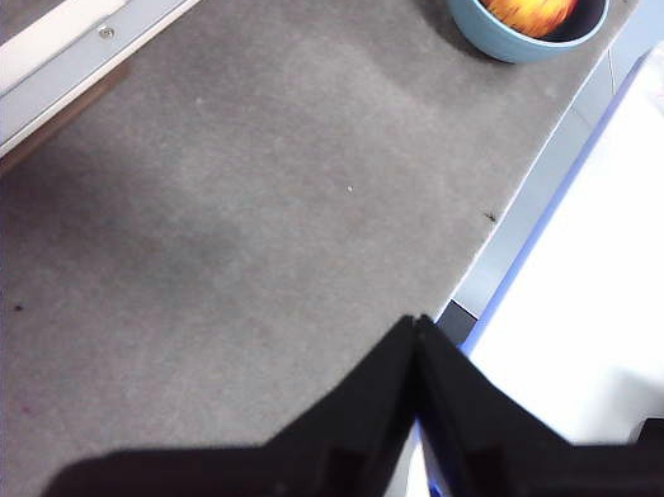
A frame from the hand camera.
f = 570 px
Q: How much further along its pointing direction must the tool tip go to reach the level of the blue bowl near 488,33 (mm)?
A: To be level with the blue bowl near 488,33, the gripper must still advance 296 mm.
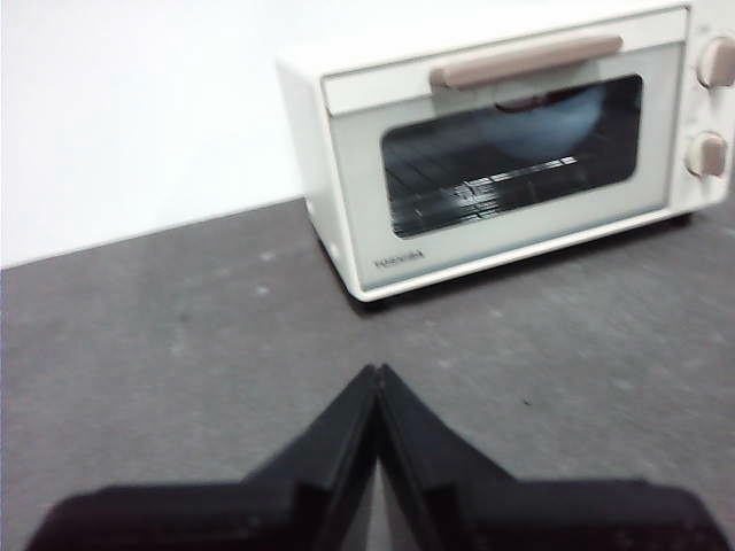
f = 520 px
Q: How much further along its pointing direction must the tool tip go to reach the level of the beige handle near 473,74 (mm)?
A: To be level with the beige handle near 473,74, the gripper must still advance 260 mm.
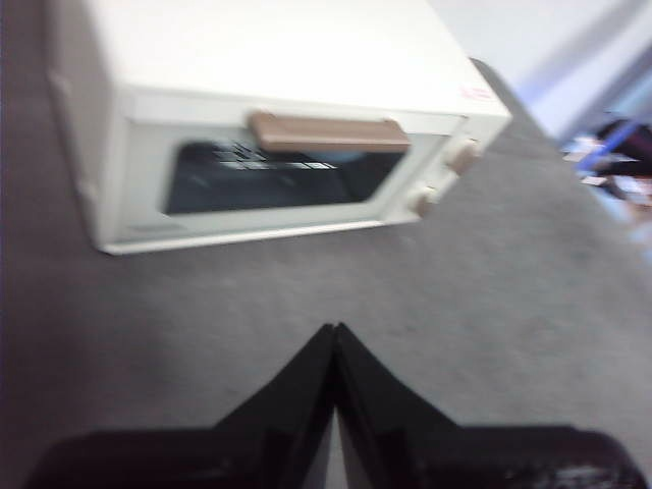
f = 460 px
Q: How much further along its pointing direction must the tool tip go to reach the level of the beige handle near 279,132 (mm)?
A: To be level with the beige handle near 279,132, the gripper must still advance 215 mm.
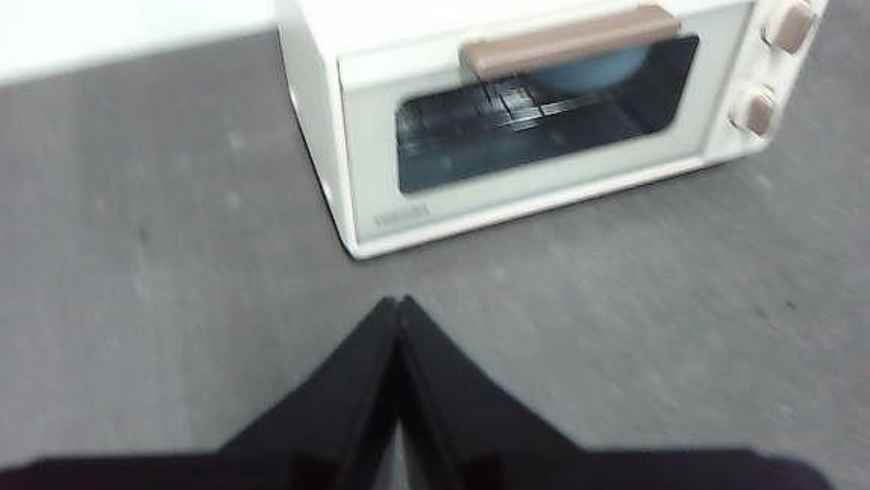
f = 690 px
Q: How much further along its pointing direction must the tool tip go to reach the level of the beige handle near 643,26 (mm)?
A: To be level with the beige handle near 643,26, the gripper must still advance 309 mm.
